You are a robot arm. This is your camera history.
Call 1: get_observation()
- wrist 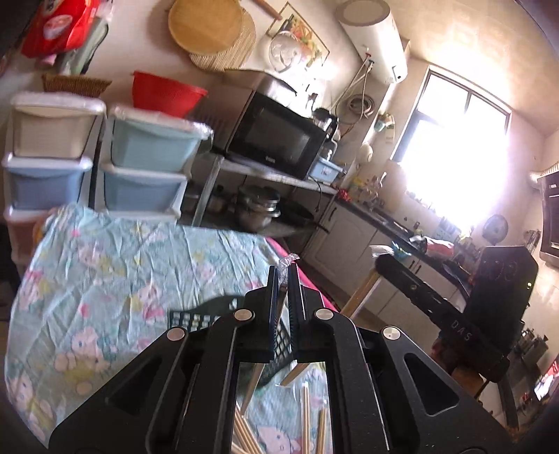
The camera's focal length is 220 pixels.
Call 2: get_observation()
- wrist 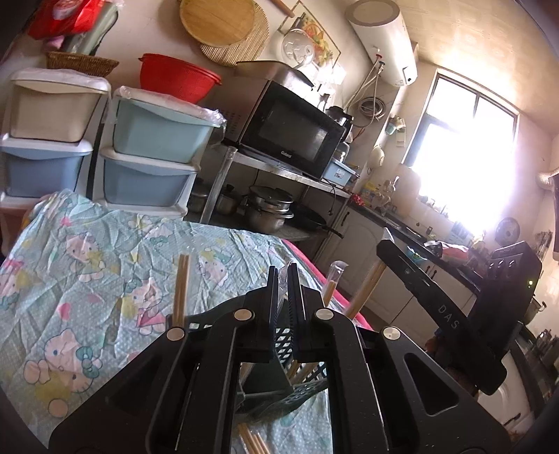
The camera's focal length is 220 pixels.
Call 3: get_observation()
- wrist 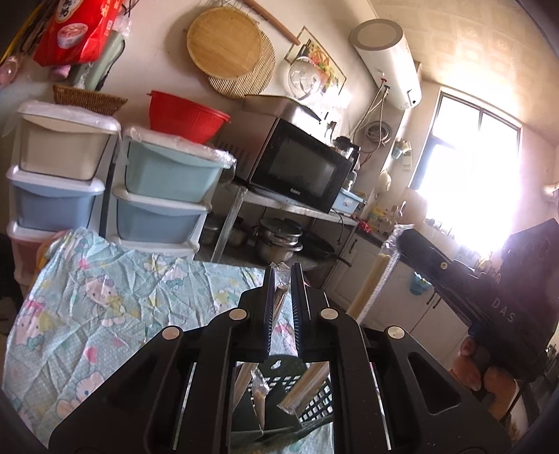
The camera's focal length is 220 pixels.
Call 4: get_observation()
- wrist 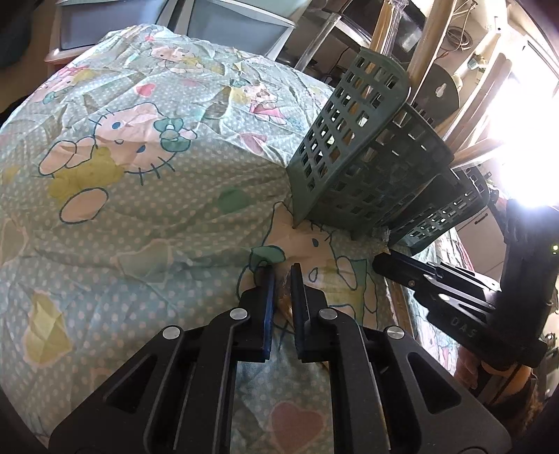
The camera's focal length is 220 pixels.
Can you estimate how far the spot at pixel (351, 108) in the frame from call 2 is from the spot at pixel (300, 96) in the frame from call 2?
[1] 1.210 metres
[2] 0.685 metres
1
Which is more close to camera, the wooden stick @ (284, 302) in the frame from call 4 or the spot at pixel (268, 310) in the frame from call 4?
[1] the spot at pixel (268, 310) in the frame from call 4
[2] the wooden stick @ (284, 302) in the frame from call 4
1
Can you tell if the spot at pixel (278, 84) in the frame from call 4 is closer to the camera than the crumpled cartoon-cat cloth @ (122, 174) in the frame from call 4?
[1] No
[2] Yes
1
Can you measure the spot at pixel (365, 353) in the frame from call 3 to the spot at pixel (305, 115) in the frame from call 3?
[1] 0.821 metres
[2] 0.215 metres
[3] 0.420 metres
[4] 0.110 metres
1
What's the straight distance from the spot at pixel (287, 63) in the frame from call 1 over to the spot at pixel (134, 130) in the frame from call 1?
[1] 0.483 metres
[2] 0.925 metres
2
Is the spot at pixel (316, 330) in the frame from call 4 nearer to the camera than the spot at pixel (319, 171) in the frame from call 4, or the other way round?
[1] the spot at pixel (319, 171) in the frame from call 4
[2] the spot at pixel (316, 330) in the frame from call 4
2
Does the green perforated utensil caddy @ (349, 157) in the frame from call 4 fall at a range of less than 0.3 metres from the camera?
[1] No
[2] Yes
2
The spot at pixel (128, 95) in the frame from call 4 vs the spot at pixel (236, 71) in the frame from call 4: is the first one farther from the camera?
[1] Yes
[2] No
2
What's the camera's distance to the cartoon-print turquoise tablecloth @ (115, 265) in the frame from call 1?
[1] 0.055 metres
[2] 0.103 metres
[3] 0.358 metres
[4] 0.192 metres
3
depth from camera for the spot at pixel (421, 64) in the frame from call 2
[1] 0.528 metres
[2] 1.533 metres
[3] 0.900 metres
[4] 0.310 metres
2
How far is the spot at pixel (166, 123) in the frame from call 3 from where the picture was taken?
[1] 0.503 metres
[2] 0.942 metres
1
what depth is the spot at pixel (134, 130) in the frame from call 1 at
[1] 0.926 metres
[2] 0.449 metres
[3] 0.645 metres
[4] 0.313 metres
2
